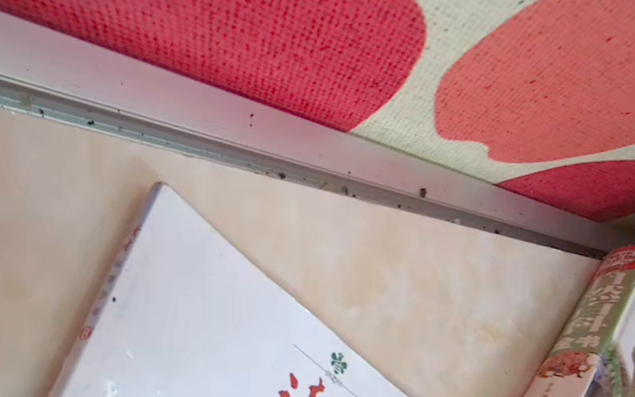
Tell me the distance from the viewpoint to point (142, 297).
0.142 metres.

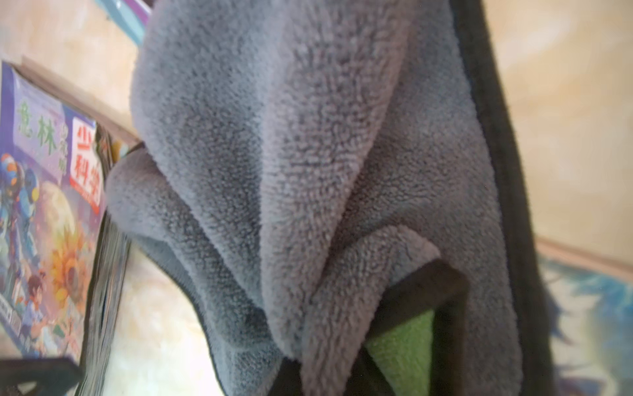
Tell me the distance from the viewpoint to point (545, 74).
0.079 metres.

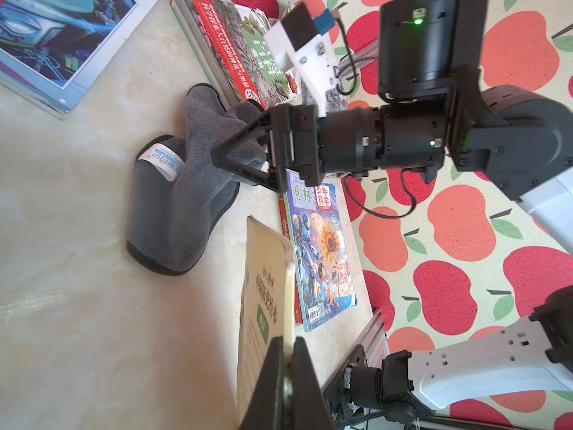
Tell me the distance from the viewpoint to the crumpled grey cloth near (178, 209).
0.258 metres.

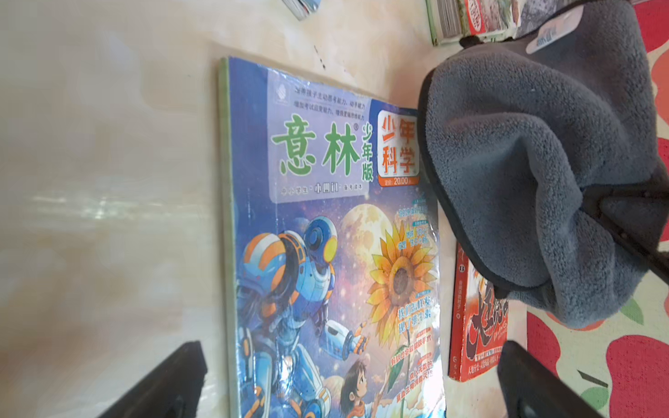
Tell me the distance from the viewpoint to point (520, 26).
0.454 metres.

